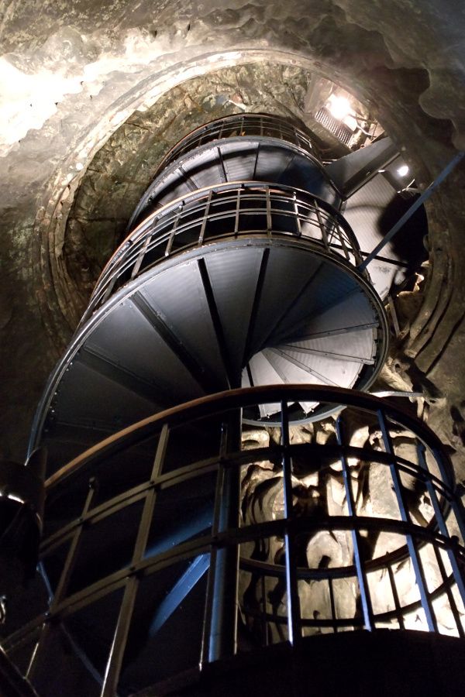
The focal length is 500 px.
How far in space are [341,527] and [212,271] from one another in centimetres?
309

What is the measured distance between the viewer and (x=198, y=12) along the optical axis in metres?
5.93

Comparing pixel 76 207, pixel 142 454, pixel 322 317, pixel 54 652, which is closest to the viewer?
pixel 54 652

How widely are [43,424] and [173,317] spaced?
1834mm

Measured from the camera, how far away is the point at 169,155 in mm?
9633

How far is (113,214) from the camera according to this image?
10016 millimetres

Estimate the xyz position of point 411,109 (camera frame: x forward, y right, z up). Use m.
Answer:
(6.18, 2.21, 2.96)

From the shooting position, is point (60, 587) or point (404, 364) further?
point (404, 364)

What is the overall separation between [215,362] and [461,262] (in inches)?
148

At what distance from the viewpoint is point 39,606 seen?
581 cm

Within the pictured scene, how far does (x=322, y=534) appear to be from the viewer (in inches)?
300

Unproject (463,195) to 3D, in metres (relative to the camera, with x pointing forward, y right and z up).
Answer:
(6.12, 2.83, 1.88)

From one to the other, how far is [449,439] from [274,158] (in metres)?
5.07

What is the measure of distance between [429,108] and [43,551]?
531 cm

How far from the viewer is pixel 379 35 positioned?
18.8 feet

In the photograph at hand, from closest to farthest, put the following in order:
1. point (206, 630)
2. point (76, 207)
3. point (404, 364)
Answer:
point (206, 630) < point (404, 364) < point (76, 207)

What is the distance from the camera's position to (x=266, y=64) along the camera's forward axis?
11398 mm

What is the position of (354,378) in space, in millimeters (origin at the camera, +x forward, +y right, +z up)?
(6855, 1677, -410)

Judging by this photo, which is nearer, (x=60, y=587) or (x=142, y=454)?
(x=60, y=587)

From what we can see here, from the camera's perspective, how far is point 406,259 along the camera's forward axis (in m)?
9.33

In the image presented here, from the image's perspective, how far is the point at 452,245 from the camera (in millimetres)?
6836

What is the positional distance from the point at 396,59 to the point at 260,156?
3228mm

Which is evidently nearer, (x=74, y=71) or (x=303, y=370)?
(x=74, y=71)
